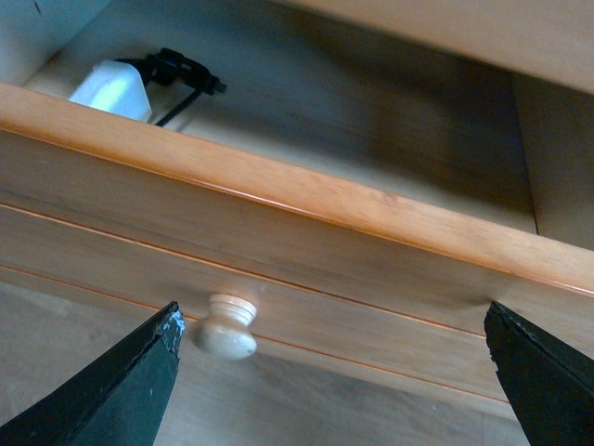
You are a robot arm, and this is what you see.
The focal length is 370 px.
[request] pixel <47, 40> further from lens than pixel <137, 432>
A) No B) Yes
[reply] B)
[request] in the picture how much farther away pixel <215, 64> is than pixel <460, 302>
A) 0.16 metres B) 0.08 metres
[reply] A)
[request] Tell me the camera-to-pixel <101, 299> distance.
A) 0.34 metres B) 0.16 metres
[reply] B)
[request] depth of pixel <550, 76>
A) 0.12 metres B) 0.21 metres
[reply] A)
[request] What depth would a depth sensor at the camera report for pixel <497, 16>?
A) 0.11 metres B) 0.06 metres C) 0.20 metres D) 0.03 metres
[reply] A)
